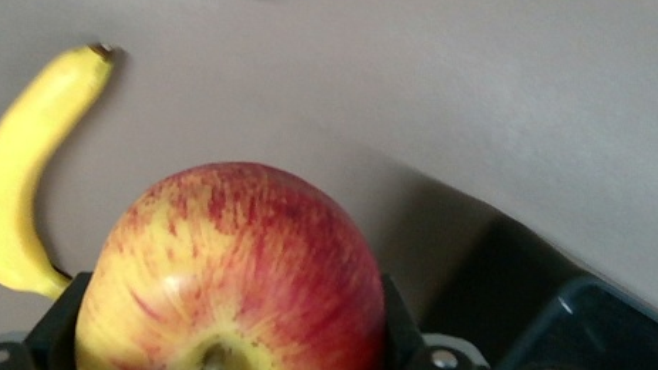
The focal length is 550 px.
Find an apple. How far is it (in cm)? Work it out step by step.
Location: (230, 318)
Opposite edges: (83, 300), (383, 300)
Size in the image = 383 - 83 = 300 px
True size ≈ 6.6 cm
Depth = focal length · true size / size in the image = 550 · 6.6 / 300 = 12.1 cm
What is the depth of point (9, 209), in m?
0.366
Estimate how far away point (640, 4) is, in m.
0.378
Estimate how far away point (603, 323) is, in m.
0.418
